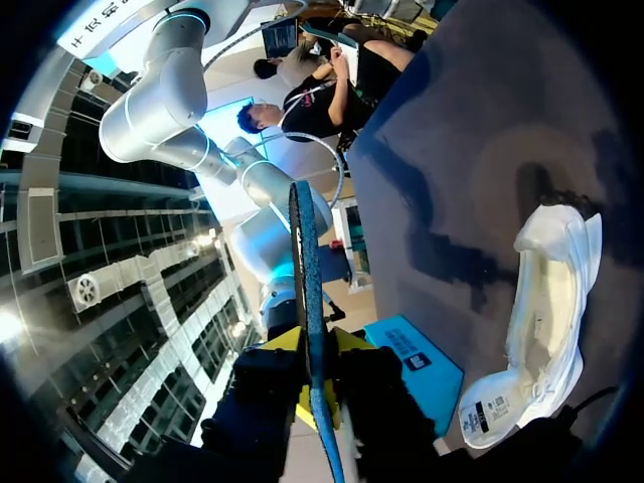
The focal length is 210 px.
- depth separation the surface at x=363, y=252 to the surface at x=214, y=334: 399 cm.
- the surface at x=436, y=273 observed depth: 42 cm.
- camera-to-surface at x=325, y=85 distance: 105 cm.
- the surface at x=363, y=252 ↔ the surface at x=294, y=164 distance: 102 cm.
